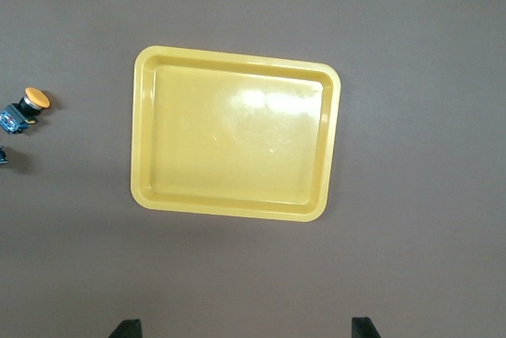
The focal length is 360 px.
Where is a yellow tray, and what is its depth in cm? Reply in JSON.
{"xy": [236, 212], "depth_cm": 61.3}
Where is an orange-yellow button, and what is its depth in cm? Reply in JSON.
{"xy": [34, 97], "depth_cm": 56.2}
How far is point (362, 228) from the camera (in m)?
0.652
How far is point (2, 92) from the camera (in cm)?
58.7
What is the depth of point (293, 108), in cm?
61.1
